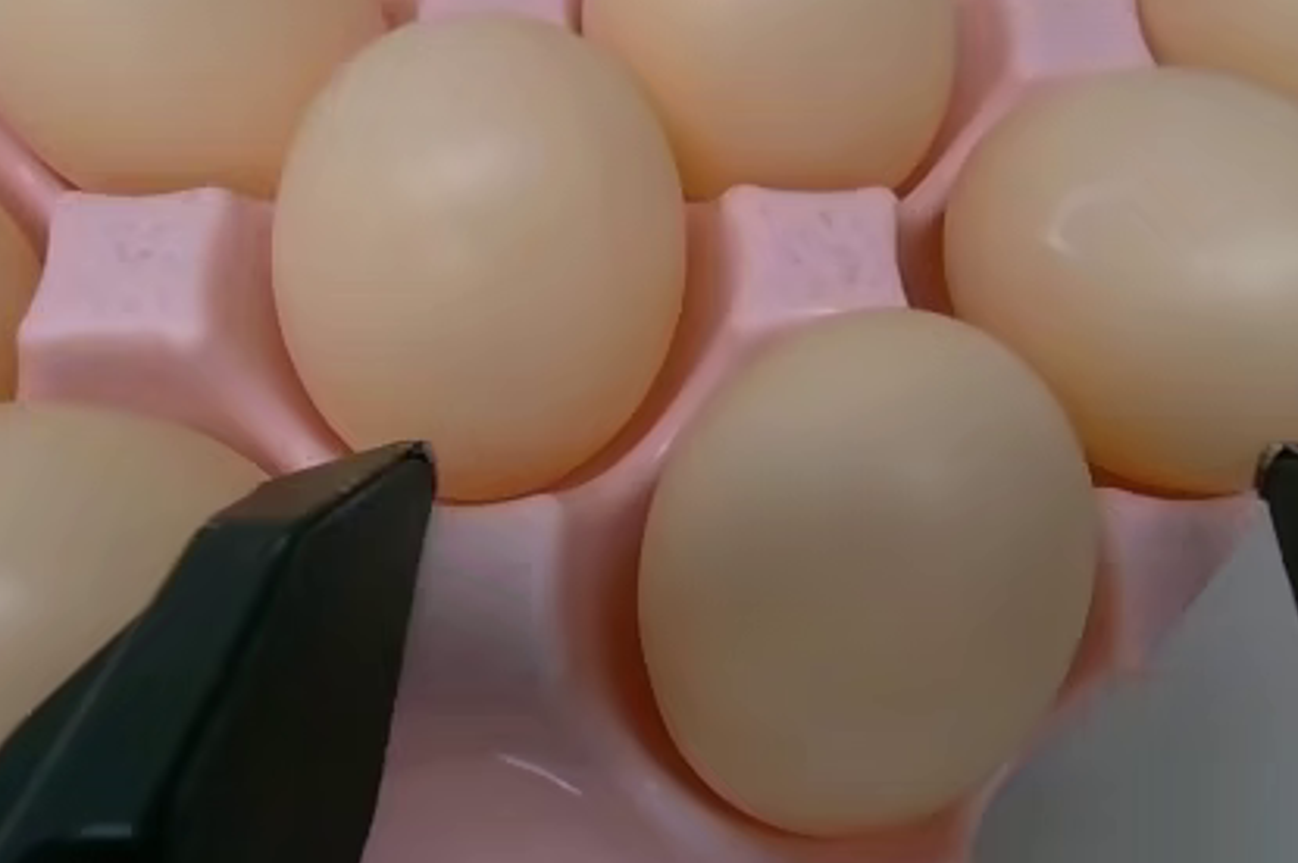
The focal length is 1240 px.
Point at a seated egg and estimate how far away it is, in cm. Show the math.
Pixel: (864, 564)
Edges: (780, 827), (949, 320)
Size in pixels = √((949 - 780)² + (827 - 320)²) = 534 px
True size ≈ 4.3 cm
Distance = focal length × true size / size in pixels = 1240 × 4.3 / 534 = 10.0 cm
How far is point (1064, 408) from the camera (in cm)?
11.1
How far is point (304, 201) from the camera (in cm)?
10.3
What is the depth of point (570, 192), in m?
0.104
